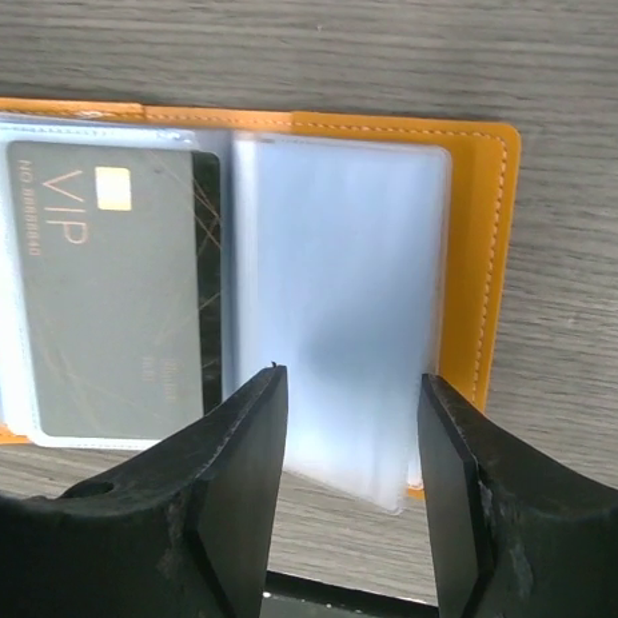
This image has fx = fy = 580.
Which image half, right or left, should the arm drop a lid in so it is on the other side from the black card at x=116, y=206? right
Which vertical rule-of-thirds line is the card holder at x=466, y=154 nearer to: right or left? right
